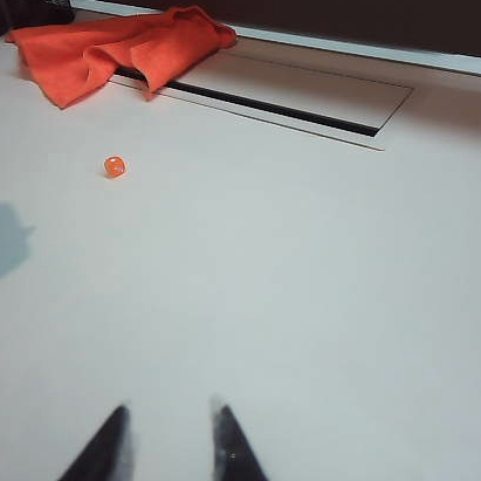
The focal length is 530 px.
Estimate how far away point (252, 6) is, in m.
0.58
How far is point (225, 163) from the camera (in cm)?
42.0
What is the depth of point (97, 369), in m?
0.28
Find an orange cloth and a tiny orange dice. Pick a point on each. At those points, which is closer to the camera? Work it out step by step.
Orange cloth: pixel (71, 60), depth ≈ 58.1 cm
Tiny orange dice: pixel (114, 164), depth ≈ 41.4 cm
Comparison: 41.4 < 58.1
Answer: tiny orange dice
